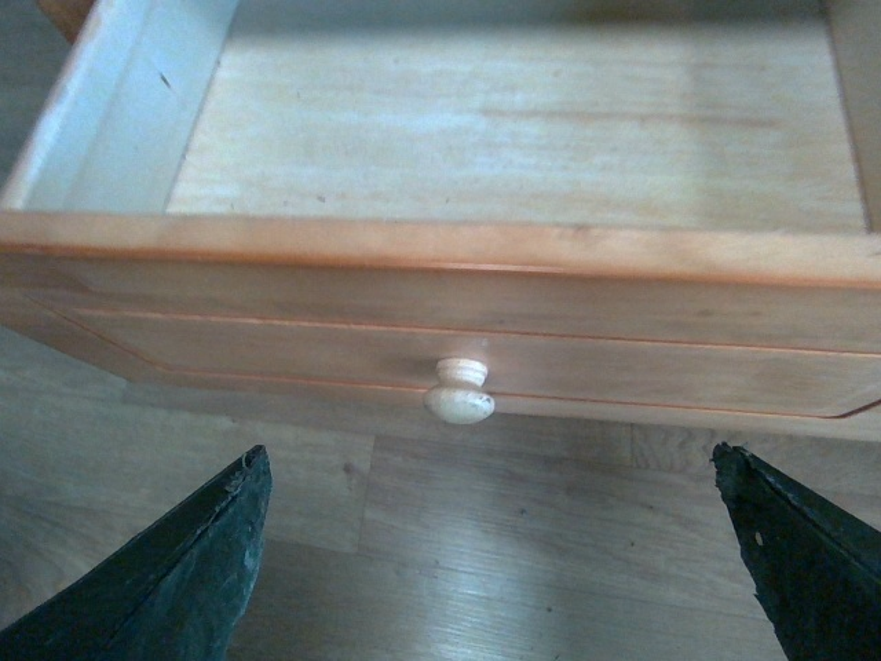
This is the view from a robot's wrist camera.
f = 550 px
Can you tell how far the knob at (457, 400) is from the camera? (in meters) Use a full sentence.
The knob at (457, 400) has a depth from the camera of 0.184 m.
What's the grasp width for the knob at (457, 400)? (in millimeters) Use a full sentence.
The span of the knob at (457, 400) from edge to edge is 19 mm.
